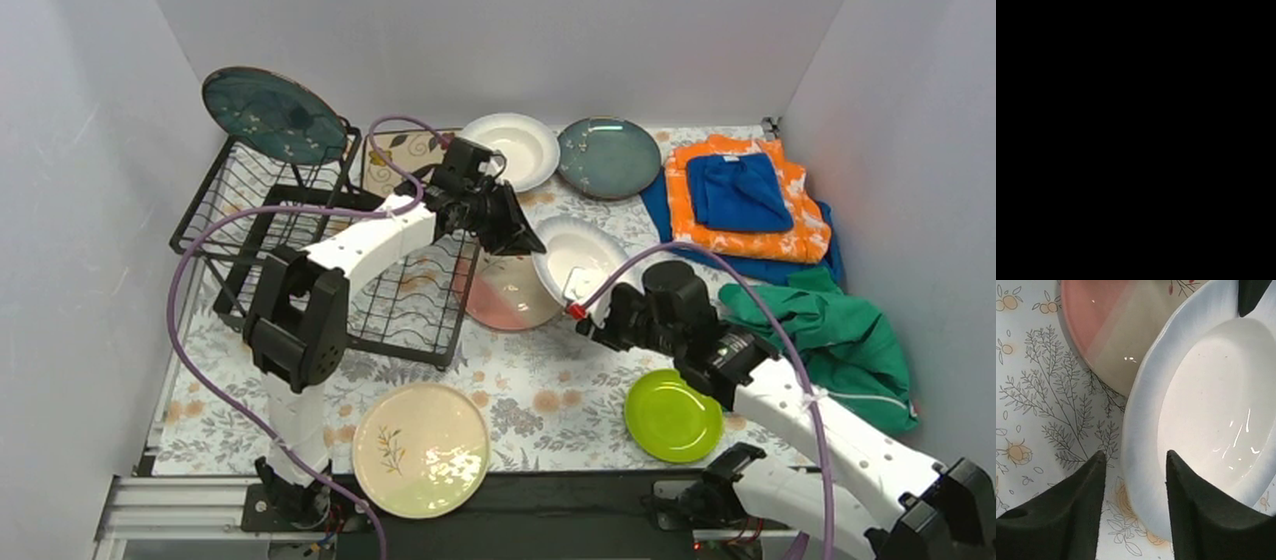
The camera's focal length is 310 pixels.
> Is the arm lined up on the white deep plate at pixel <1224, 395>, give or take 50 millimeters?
Nope.
